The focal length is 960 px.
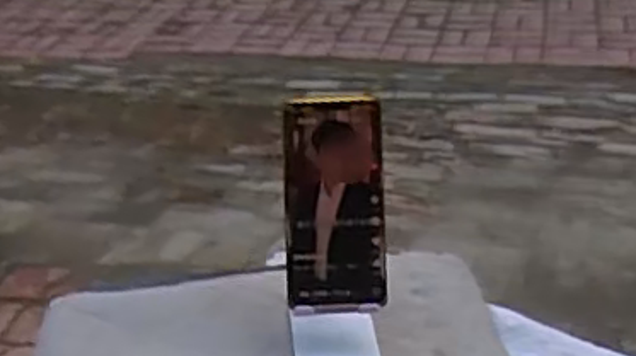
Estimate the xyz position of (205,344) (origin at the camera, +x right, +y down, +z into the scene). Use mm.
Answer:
(-86, 128, 731)

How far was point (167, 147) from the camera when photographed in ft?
6.963

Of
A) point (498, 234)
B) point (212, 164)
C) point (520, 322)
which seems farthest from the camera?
point (212, 164)

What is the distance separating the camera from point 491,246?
67.00 inches

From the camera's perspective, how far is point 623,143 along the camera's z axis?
218.9 centimetres

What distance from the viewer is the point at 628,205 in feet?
6.112

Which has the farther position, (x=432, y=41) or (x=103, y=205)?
(x=432, y=41)

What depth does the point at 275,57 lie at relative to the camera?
2.869 metres

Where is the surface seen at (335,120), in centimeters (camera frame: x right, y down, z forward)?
(1.2, -4.2, 69.6)

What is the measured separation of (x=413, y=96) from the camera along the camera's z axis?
2691mm

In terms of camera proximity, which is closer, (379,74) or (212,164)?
(212,164)

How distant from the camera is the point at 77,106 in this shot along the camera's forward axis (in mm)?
2444

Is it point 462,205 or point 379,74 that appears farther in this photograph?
point 379,74

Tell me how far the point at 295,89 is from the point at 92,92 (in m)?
0.548

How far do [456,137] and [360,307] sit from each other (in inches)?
63.86

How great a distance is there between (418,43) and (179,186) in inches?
52.07

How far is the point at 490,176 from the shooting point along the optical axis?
204.9 centimetres

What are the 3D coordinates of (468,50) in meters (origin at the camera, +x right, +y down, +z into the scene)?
(0.438, -0.374, 2.865)

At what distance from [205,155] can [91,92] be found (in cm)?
63.0

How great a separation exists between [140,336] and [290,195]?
6.35 inches

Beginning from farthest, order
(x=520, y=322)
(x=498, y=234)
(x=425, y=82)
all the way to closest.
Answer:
(x=425, y=82), (x=498, y=234), (x=520, y=322)

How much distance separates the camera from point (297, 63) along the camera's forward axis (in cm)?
281.2

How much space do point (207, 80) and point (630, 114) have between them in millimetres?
1101
